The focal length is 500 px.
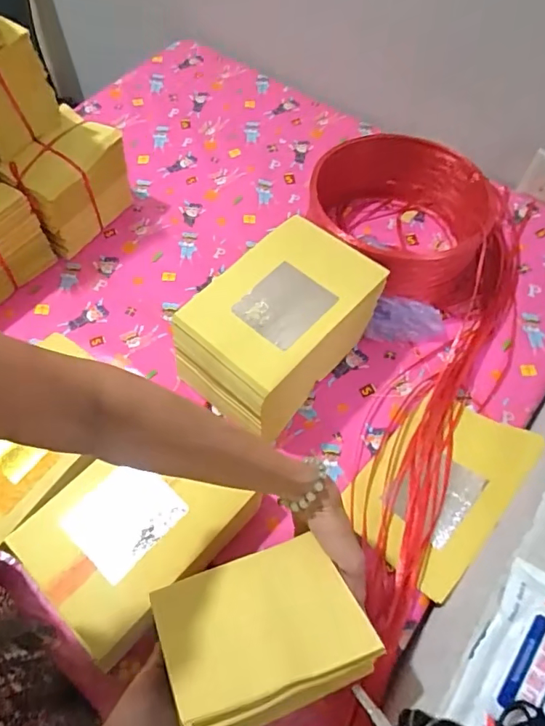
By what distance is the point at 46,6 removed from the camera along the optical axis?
1238 millimetres

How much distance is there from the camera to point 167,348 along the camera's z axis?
29.13 inches

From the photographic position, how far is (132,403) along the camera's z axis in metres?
0.332

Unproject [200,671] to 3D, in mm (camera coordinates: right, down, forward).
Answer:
(-52, 221, 354)

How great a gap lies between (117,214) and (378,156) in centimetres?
44.6

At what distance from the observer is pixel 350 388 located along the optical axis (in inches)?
27.61

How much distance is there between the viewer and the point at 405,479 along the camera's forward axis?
63.8 cm

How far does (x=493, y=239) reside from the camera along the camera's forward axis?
0.816 m

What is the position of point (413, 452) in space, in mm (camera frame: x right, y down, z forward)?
(184, 117, 659)

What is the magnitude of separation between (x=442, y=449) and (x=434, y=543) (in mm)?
122

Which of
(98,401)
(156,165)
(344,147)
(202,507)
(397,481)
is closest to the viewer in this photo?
(98,401)

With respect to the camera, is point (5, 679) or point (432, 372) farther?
point (432, 372)

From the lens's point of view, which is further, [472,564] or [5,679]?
[472,564]

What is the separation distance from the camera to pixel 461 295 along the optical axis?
76.7cm

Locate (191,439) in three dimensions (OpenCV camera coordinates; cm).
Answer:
(-6.0, 5.6, 36.4)

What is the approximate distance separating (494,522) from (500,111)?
2.368ft

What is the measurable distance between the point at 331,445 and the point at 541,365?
0.337m

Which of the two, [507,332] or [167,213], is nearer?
[507,332]

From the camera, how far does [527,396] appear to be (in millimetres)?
710

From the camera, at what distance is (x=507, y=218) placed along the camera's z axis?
87.9 centimetres

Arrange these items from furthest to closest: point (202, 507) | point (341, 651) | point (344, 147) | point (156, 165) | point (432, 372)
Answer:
point (156, 165)
point (344, 147)
point (432, 372)
point (202, 507)
point (341, 651)

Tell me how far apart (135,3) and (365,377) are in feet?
3.588

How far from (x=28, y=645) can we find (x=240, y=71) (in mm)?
1054
